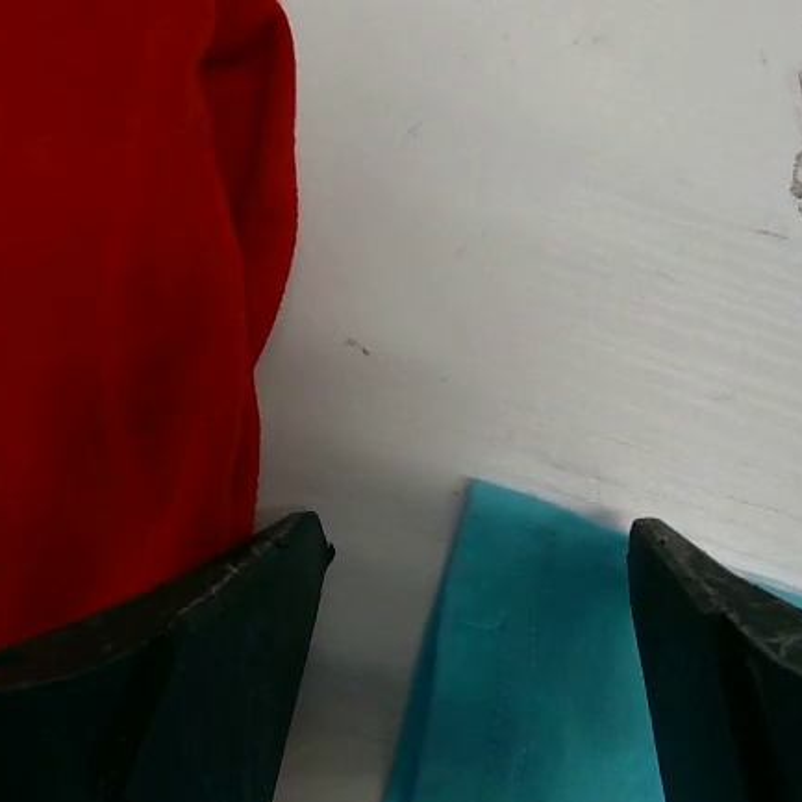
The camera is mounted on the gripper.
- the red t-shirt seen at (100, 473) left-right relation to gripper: left
